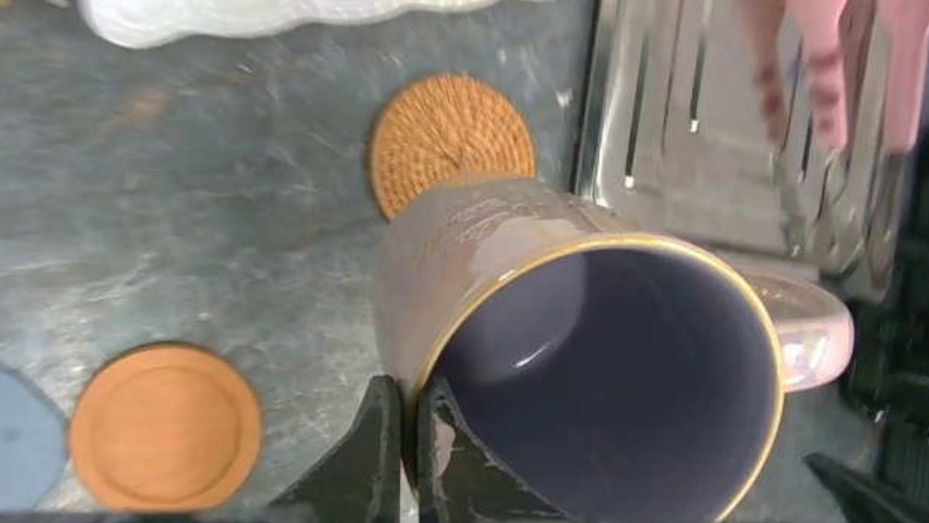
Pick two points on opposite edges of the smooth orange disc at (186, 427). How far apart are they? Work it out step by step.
True size ≈ 8.8 cm
Opposite edges: (71, 427), (261, 427)
Size in the image = 261 - 71 = 190 px
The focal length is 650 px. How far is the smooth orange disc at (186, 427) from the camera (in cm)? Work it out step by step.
Distance = focal length × true size / size in the image = 650 × 8.8 / 190 = 30.1 cm
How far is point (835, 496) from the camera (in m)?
0.369
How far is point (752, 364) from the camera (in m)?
0.148
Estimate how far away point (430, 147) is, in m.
0.355
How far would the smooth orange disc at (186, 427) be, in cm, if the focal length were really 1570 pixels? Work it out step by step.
Distance = focal length × true size / size in the image = 1570 × 8.8 / 190 = 72.7 cm
